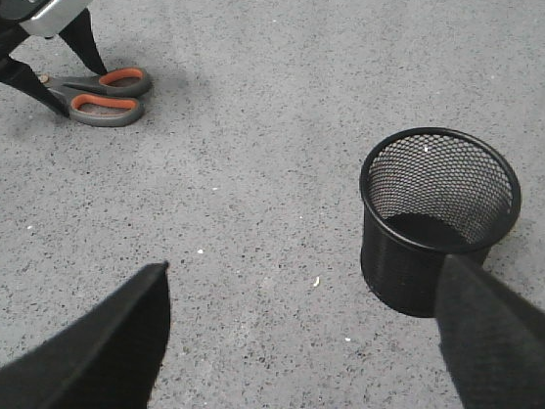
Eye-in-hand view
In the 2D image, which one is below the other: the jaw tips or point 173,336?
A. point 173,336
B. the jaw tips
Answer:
A.
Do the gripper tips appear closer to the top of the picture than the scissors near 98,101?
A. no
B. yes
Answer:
A.
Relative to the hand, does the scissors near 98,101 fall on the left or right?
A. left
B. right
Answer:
A.
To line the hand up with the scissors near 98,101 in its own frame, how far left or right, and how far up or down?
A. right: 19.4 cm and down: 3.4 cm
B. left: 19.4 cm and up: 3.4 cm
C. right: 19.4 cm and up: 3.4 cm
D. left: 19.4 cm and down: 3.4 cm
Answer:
D.
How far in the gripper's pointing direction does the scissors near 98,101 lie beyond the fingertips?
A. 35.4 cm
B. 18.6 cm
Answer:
A.
